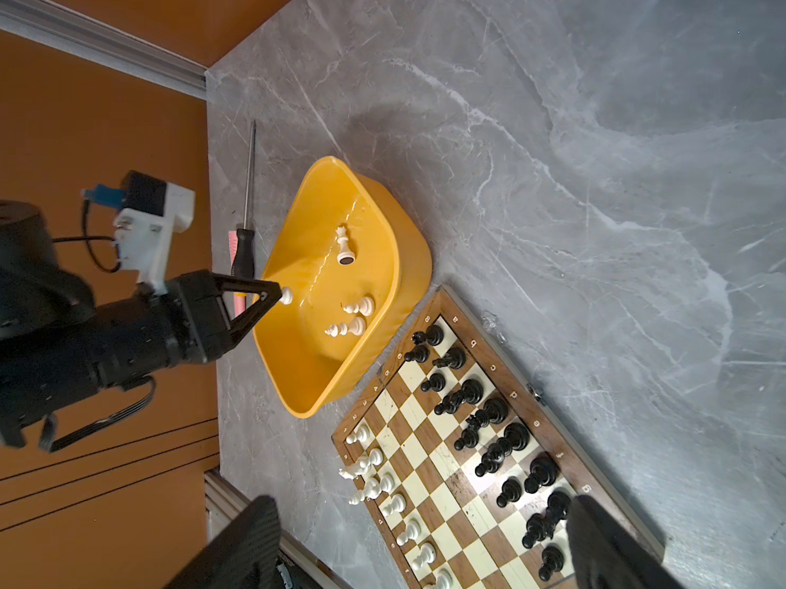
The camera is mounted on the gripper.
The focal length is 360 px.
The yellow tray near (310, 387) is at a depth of 43.0 centimeters.
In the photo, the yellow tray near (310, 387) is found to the left of the gripper.
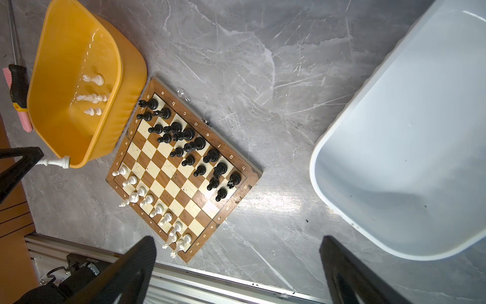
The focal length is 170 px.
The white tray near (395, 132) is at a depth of 21.4 centimeters.
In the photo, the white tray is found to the right of the gripper.
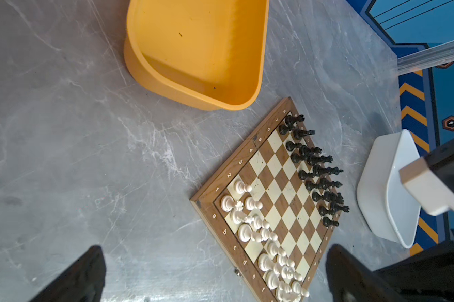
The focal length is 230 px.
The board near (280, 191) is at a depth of 35.4 centimeters.
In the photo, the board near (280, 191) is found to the right of the gripper.
